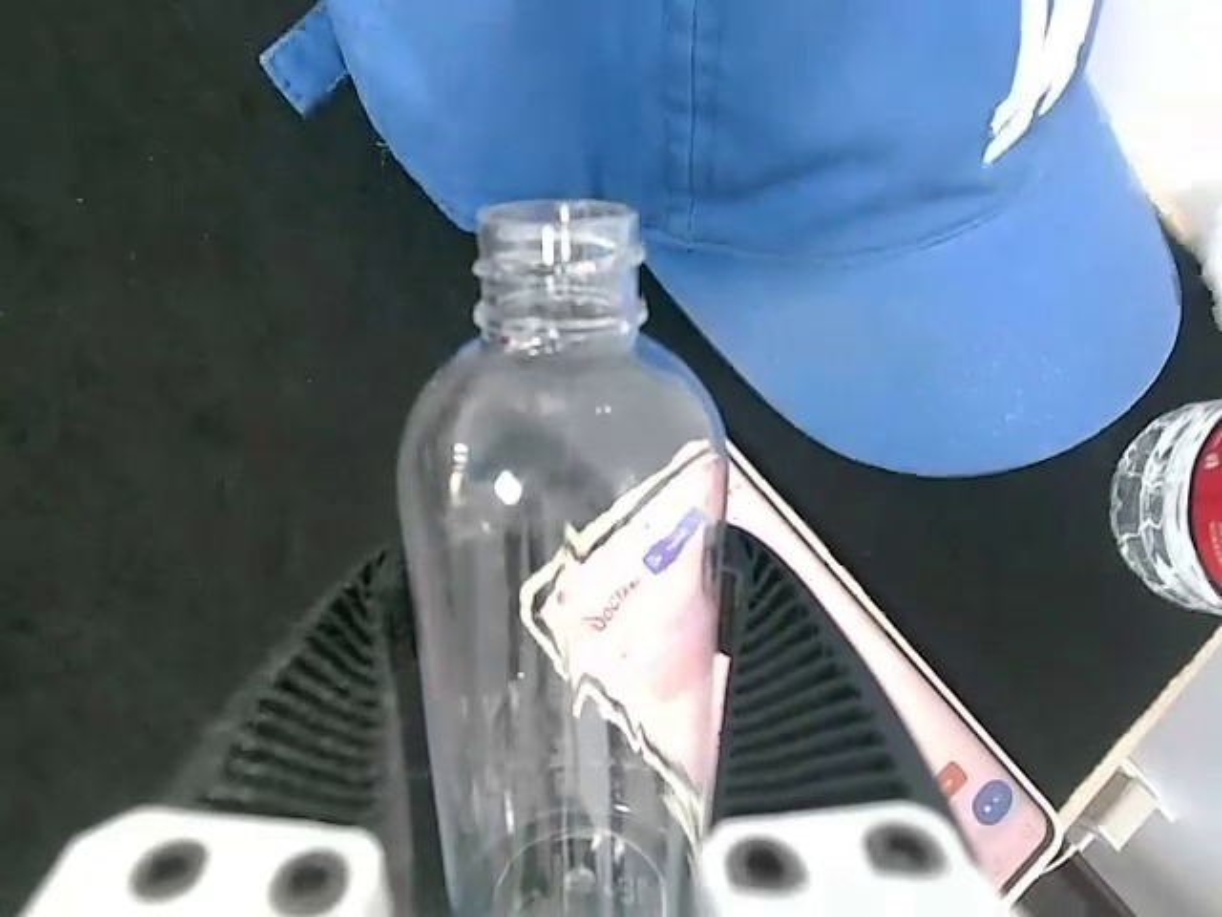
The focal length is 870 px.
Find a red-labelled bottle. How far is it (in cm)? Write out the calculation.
Location: (1180, 509)
Edges: (1165, 413), (1165, 598)
Apparent size = 598 - 413 = 185 px
True size ≈ 5.4 cm
Distance = focal length · true size / apparent size = 870 · 5.4 / 185 = 25.4 cm
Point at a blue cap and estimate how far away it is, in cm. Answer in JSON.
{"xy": [764, 213], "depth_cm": 20.2}
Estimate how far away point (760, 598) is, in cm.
11.7
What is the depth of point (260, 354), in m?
0.23
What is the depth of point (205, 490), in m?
0.22
